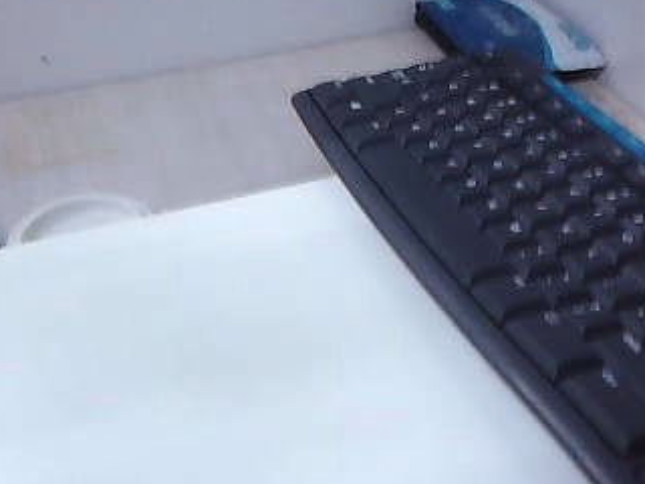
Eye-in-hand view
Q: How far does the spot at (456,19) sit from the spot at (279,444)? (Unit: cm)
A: About 45.1 cm.
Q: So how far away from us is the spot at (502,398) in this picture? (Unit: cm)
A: Around 36.1 cm.
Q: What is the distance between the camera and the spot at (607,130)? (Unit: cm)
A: Close to 48.0 cm.
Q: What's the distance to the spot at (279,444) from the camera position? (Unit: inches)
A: 13.5 in or so.
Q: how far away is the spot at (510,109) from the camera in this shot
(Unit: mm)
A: I'd say 495 mm.
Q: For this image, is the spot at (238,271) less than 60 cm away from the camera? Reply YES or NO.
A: YES.
